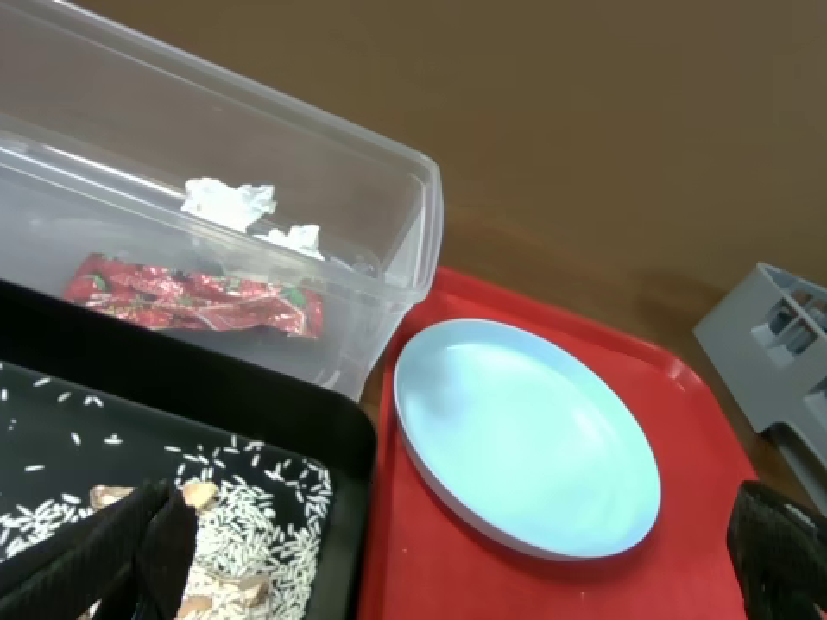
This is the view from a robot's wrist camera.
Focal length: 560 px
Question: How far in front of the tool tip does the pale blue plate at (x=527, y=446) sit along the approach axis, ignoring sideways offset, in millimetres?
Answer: 216 millimetres

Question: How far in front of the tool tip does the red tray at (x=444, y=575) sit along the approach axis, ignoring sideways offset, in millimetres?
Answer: 114 millimetres

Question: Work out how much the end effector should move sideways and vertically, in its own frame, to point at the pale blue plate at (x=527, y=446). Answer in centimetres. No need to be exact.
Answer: Right 4 centimetres, then down 16 centimetres

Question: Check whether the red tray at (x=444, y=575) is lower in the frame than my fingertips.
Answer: Yes

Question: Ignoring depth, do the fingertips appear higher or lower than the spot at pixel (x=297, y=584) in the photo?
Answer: Higher

